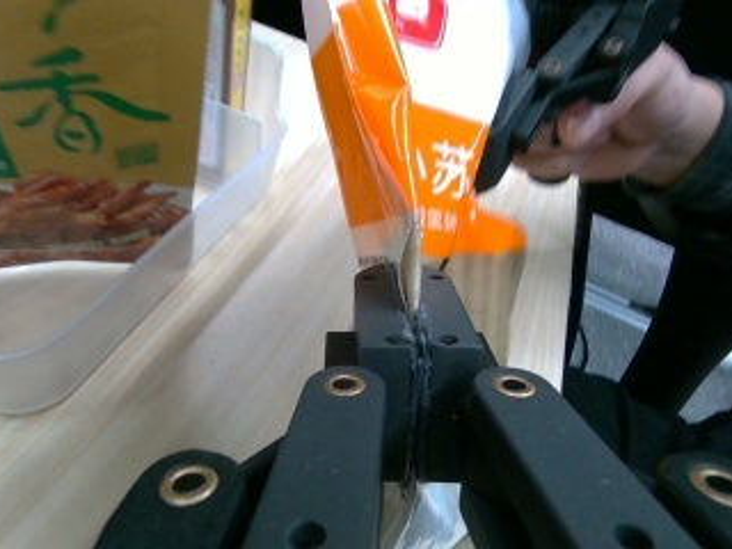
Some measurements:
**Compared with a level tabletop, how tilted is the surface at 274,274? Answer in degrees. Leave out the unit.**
0

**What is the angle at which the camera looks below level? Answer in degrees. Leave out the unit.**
42

